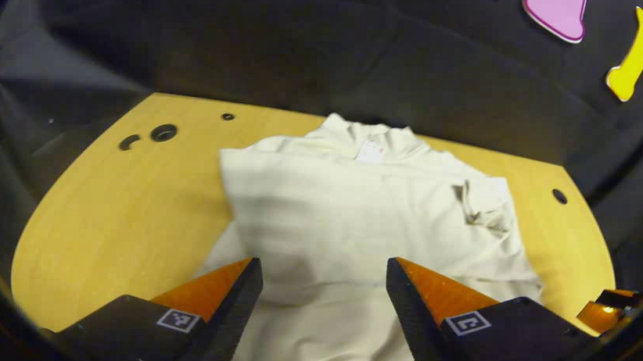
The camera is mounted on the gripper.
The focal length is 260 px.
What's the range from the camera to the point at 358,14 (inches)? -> 9.4 inches.
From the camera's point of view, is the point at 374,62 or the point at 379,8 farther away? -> The point at 374,62.
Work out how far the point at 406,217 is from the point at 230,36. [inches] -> 15.1 inches.
